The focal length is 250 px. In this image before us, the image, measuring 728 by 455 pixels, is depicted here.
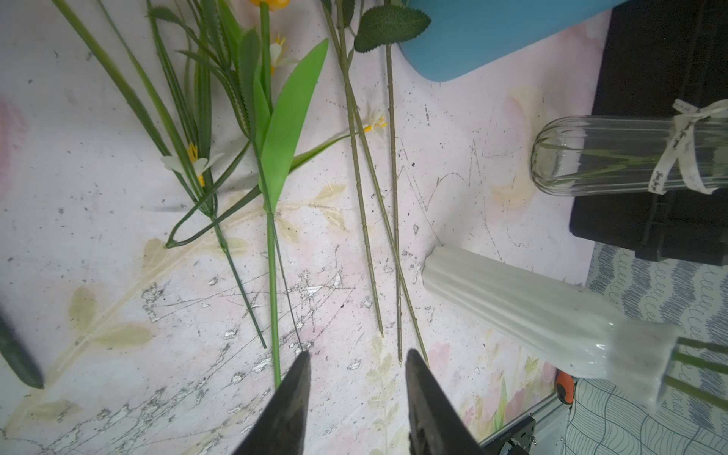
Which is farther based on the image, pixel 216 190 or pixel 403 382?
pixel 403 382

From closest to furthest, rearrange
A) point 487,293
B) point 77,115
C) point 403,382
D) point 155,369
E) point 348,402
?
point 77,115 → point 155,369 → point 487,293 → point 348,402 → point 403,382

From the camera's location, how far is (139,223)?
15.7cm

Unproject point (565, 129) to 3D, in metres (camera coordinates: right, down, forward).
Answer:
(0.272, -0.113, 0.335)

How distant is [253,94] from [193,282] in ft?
0.408

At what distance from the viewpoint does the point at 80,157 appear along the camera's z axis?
14.0 cm

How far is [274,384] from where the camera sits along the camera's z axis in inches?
8.68

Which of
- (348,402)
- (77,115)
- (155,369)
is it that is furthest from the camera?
(348,402)

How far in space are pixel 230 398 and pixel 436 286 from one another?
0.686 feet

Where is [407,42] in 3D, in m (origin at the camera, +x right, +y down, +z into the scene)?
(0.041, -0.139, 0.212)

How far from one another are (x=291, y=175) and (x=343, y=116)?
0.211 feet

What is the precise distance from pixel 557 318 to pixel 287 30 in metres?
0.269

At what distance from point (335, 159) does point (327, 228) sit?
5.6cm

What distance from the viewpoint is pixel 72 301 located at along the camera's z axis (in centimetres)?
14.8

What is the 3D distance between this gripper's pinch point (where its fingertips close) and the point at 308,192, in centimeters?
14.0

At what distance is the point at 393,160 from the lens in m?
0.240

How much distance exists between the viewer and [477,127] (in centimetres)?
29.9

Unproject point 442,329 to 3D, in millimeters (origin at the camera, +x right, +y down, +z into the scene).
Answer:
(107, 130, 327)

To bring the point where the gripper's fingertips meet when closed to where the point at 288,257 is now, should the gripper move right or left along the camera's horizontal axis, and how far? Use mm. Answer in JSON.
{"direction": "left", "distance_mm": 58}

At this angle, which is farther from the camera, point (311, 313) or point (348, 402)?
point (348, 402)

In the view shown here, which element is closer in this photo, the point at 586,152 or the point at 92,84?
the point at 92,84

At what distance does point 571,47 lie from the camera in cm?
37.4

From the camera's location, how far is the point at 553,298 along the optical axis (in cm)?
18.6

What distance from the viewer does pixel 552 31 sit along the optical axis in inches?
6.41

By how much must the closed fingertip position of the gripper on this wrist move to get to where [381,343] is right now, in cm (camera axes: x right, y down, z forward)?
(2.4, 7.4, 18.1)

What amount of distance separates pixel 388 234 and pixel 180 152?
0.176m

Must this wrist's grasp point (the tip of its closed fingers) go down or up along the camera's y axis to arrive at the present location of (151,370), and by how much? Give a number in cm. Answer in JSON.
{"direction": "down", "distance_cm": 4.5}
